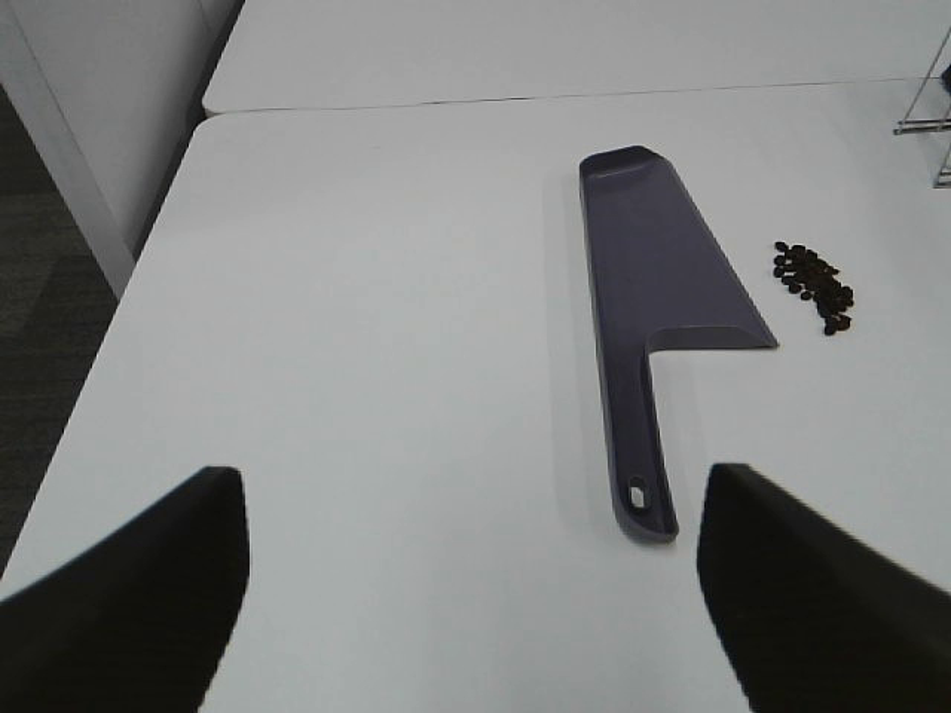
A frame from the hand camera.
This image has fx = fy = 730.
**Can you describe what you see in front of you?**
A dark greyish-purple dustpan lies on a white tabletop, with a small pile of dark brown, bean-like pieces to its right. Two black gripper fingers reach in from the bottom of the view, and part of a metal wire object shows at the upper right edge. A dark floor is visible on the left.

**Is the dustpan at (656, 297) still farther away than 20 cm along the line the tool tip is pointing? (yes/no)**
Yes

**how far sideways is the dustpan at (656, 297) from the tool tip**
Right by 13.3 cm

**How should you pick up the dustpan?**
Grip it by its handle and keep it level.

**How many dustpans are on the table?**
There is one dustpan.

